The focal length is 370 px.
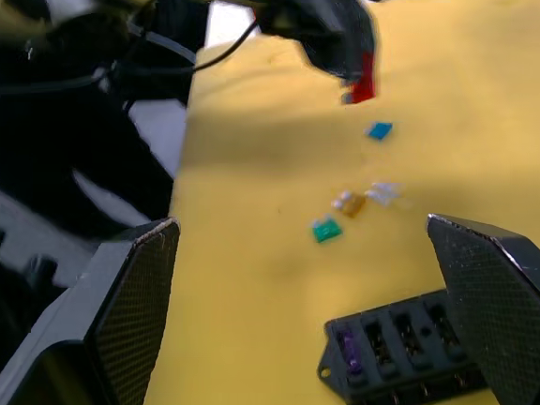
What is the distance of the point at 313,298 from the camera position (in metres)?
0.223

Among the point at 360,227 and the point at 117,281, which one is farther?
the point at 360,227

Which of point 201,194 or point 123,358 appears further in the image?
point 201,194

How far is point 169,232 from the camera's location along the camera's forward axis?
97 millimetres

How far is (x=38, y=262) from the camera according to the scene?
25.52 inches

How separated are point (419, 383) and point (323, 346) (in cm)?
5.3

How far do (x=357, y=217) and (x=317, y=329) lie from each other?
0.265ft

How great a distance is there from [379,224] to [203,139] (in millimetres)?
184

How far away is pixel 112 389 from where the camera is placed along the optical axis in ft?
0.205

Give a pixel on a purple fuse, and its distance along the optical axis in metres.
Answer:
[346,348], 0.180 metres

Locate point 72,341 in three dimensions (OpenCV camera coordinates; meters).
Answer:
(-0.031, 0.022, 0.056)

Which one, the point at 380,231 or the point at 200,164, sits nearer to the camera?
the point at 380,231

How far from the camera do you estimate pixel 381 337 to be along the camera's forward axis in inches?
7.12

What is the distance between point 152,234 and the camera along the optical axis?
85 mm

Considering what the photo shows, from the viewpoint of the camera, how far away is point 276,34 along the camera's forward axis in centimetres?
19.4

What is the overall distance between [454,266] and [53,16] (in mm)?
305

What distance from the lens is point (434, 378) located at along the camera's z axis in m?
0.169

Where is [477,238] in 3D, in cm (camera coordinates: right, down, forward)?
(4.6, 0.8, 8.0)
